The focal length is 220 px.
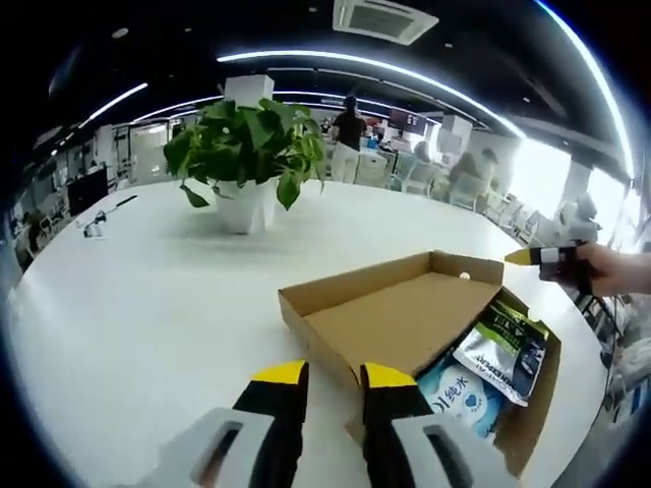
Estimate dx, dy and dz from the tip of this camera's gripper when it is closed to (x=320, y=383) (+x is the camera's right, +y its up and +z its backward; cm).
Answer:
(-1.3, -8.1, -8.6)

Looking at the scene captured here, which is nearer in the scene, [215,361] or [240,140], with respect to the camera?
[215,361]

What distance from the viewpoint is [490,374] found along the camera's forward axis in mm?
164

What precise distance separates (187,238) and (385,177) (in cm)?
280.2

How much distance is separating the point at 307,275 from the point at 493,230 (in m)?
0.97

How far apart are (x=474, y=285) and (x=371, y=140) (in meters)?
5.40

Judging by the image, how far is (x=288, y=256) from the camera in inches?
15.67

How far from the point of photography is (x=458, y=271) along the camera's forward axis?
33.7 cm

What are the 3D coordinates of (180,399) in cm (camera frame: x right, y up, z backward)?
(-16.7, -14.6, -15.2)

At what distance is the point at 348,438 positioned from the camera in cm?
16.0

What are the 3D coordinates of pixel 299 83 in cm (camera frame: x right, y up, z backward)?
(-91.6, 465.2, -400.3)

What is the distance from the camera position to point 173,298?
0.26m

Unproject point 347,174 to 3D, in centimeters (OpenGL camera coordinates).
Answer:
(15.6, 114.9, -256.4)

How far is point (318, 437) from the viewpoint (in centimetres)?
15.8

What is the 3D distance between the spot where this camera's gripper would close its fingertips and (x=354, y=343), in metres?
0.08

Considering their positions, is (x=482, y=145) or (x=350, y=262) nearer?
(x=350, y=262)

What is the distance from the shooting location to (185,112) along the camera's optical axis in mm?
3384

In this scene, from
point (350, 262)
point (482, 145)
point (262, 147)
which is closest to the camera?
point (262, 147)

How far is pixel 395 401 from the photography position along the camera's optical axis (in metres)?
0.07

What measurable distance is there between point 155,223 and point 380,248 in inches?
24.15

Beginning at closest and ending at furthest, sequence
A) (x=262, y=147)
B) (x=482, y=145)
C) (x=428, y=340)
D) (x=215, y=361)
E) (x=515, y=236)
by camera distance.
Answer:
(x=428, y=340)
(x=215, y=361)
(x=262, y=147)
(x=515, y=236)
(x=482, y=145)

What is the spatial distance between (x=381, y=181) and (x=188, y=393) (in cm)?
303.1

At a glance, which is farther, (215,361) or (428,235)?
(428,235)

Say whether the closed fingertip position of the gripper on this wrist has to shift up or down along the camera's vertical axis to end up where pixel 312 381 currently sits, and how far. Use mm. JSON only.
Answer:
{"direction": "down", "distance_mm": 79}

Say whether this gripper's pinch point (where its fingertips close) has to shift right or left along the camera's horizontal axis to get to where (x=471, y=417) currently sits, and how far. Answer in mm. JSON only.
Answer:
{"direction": "right", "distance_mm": 137}

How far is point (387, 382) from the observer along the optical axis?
8.5 cm

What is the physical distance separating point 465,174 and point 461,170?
103 mm
